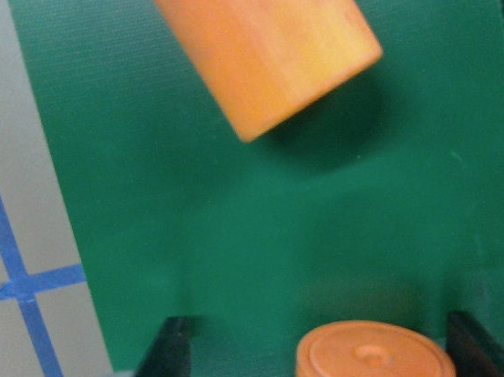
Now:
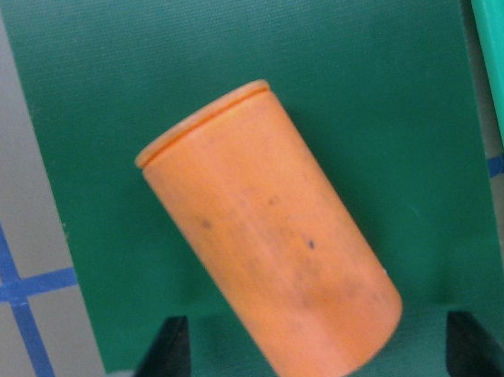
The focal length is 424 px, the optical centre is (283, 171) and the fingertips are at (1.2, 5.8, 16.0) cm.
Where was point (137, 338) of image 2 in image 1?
[140, 337]
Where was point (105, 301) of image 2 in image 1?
[112, 300]
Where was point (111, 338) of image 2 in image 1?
[117, 337]
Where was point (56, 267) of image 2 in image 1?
[64, 264]
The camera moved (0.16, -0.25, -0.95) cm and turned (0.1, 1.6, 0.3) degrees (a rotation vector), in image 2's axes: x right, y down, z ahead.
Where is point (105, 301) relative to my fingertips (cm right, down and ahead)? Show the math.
Same point in image 1: (112, 300)
Lens distortion: small
Corrected for the turn = (112, 300) rotated by (-0.1, -1.6, -0.3) degrees = (99, 303)
Disparity in x = 99 − 105 = -6 px, too small to triangulate
Depth ≈ 15.1 cm
Right of the camera = (x − centre x) × depth ÷ focal length = (105 − 283) × 15.1 ÷ 424 = -6.3 cm
Down from the camera = (y − centre y) × depth ÷ focal length = (301 − 171) × 15.1 ÷ 424 = 4.6 cm
From the fingertips = (right, down, depth) − fingertips = (-6.3, 4.6, 15.1) − (1.2, 5.8, 16.0) = (-7.5, -1.2, -0.9) cm
Is that point where the fingertips would close? no
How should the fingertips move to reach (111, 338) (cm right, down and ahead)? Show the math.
Same point in image 1: (117, 337)
Lens distortion: small
Corrected for the turn = (117, 337) rotated by (-0.1, -1.6, -0.3) degrees = (104, 341)
Disparity in x = 104 − 111 = -7 px, too small to triangulate
Depth ≈ 15.2 cm
Right of the camera = (x − centre x) × depth ÷ focal length = (111 − 283) × 15.2 ÷ 424 = -6.2 cm
Down from the camera = (y − centre y) × depth ÷ focal length = (338 − 171) × 15.2 ÷ 424 = 6.0 cm
From the fingertips = (right, down, depth) − fingertips = (-6.2, 6.0, 15.2) − (1.2, 5.8, 16.0) = (-7.4, 0.2, -0.8) cm
Is that point where the fingertips would close? no
